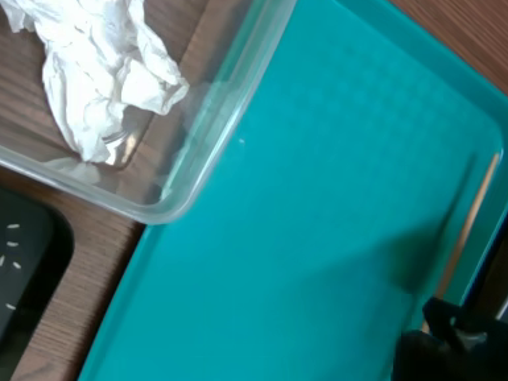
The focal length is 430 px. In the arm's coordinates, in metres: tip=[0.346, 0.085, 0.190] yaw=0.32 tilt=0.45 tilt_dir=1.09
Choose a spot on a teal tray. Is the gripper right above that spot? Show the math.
Teal tray: pixel (276, 286)
Where the gripper would land: (90, 202)
Offset right in the picture: about 0.141 m
Offset up in the picture: about -0.073 m
Picture right, in the arm's axes = (cos(yaw), sin(yaw)) = (cos(0.32), sin(0.32)) = (0.949, 0.315)
Picture up, in the arm's axes = (-sin(yaw), cos(yaw)) = (-0.315, 0.949)
Move = offset right * picture right + offset up * picture up = 0.141 * (0.949, 0.315) + (-0.073) * (-0.315, 0.949) = (0.157, -0.025) m
Target = tip + move = (0.346, 0.085) + (0.157, -0.025) = (0.503, 0.060) m
Length of the move = sqrt(0.157^2 + (-0.025)^2) = 0.159 m
Lined up (within 0.02 m)? 0.159 >= 0.02, so no
